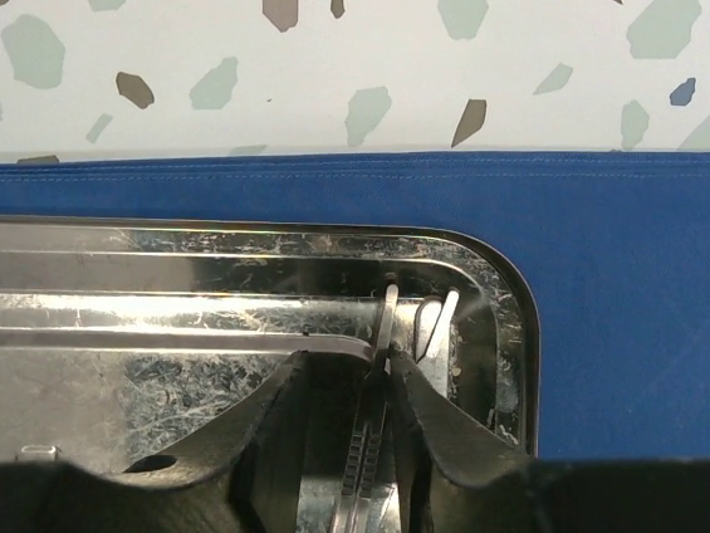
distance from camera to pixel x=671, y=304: 15.7 centimetres.
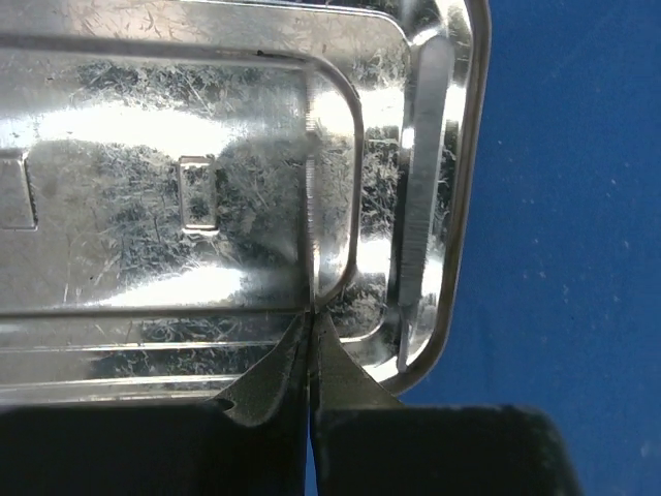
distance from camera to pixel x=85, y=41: 12.2 centimetres.
